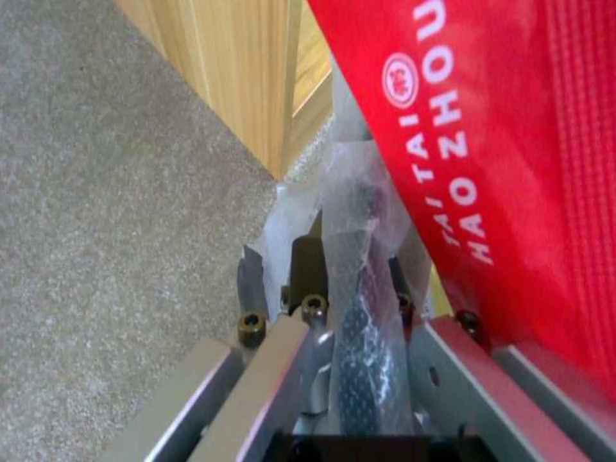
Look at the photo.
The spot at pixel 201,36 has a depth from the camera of 325 mm.
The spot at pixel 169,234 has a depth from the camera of 355 mm.
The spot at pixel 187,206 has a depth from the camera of 367 mm.
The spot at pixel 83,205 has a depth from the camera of 353 mm.
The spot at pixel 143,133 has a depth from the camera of 386 mm.
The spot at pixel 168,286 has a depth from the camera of 339 mm.
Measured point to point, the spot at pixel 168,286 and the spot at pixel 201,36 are 200 mm apart.
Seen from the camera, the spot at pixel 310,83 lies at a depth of 326 mm.
